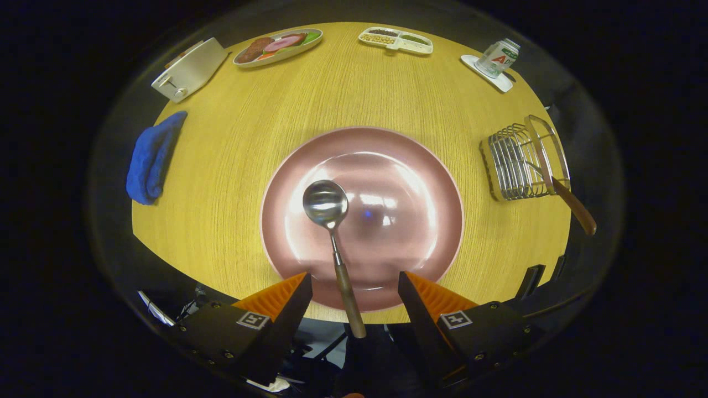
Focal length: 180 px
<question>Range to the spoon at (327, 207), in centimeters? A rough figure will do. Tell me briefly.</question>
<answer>Roughly 16 centimetres.</answer>
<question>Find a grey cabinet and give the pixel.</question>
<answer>I can't spot any grey cabinet.</answer>
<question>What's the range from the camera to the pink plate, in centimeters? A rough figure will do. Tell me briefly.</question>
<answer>Roughly 18 centimetres.</answer>
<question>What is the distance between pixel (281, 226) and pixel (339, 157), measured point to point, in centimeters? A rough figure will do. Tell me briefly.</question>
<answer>Estimated: 10 centimetres.</answer>
